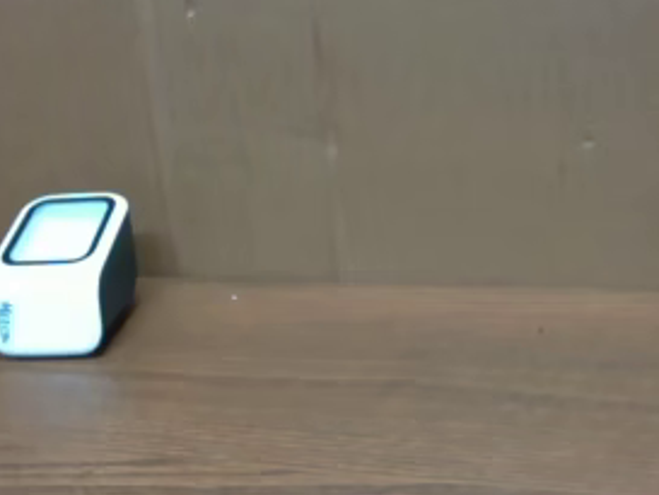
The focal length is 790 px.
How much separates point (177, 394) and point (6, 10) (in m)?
0.365

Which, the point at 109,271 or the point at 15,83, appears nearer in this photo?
the point at 109,271

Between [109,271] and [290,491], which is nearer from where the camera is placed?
[290,491]

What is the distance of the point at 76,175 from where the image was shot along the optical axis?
0.690 meters

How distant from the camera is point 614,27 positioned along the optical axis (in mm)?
539

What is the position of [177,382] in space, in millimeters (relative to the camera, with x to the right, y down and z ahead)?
(-101, 90, 517)

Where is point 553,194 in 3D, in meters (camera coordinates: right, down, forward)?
(0.167, -0.039, 0.587)

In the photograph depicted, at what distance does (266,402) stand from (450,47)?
283mm

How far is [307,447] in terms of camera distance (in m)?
0.436

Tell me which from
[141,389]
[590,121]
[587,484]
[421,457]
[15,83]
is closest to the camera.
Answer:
[587,484]

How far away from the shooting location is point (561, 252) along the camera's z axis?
23.66 inches

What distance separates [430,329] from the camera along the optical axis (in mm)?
560

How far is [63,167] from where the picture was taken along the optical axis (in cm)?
69.0

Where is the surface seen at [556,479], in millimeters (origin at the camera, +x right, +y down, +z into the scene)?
(116, 119, 391)

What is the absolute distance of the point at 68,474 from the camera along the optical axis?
42.9 centimetres

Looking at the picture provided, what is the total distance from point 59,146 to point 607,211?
455mm

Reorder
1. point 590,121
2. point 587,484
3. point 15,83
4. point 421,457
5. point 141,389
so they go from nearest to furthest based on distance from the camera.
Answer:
point 587,484 < point 421,457 < point 141,389 < point 590,121 < point 15,83

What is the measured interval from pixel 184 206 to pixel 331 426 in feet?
0.943

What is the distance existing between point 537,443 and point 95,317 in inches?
12.28

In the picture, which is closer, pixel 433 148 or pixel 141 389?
pixel 141 389

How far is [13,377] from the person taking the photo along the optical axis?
53.9 centimetres

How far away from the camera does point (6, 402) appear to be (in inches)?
20.11

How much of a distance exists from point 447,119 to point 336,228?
125 mm
